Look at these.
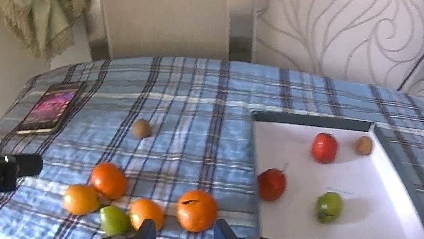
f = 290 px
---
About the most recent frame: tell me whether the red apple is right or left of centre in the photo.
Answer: right
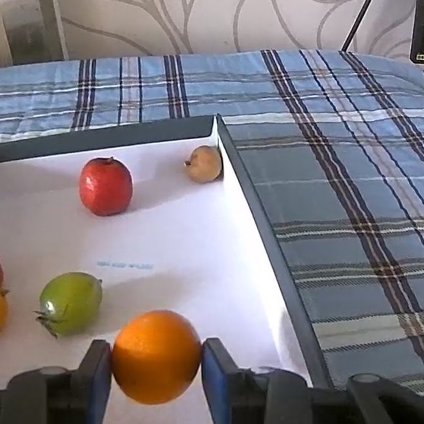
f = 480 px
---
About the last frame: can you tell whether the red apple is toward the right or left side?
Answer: left
